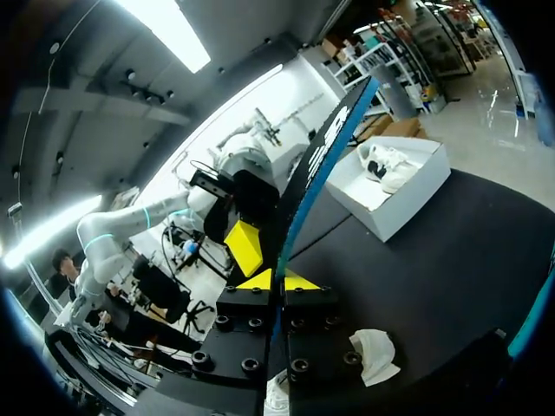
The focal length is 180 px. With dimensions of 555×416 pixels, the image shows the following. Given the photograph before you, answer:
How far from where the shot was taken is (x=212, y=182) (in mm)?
186

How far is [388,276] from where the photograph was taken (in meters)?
0.301

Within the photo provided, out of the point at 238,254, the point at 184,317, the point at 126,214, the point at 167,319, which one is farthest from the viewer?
the point at 184,317

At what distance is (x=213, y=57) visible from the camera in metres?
2.829

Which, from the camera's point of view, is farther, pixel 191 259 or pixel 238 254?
pixel 191 259

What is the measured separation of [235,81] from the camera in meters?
3.857

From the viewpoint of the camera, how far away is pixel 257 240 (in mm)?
141

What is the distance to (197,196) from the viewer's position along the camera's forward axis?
0.364 m

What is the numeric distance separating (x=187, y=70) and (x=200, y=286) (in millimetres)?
4210

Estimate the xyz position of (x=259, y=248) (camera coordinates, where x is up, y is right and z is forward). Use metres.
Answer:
(-0.032, -0.014, 0.133)

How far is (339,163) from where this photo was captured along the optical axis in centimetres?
68.0

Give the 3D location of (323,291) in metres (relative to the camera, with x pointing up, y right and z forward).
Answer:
(-0.043, 0.022, 0.081)

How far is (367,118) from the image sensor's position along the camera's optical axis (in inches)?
164.69

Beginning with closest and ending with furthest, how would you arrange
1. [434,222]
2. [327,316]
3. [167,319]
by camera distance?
[327,316] < [434,222] < [167,319]

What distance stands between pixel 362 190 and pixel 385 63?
129.32 inches

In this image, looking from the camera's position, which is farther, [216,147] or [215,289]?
[215,289]

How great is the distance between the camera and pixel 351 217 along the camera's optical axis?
54.0 centimetres

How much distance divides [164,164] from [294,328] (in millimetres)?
5304

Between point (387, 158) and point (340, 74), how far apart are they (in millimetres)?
4920

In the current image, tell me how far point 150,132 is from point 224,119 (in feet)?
6.499

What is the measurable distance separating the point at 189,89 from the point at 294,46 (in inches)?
118.38

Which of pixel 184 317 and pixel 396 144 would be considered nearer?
pixel 396 144

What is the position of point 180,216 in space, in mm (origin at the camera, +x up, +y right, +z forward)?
(-45, -369, 621)
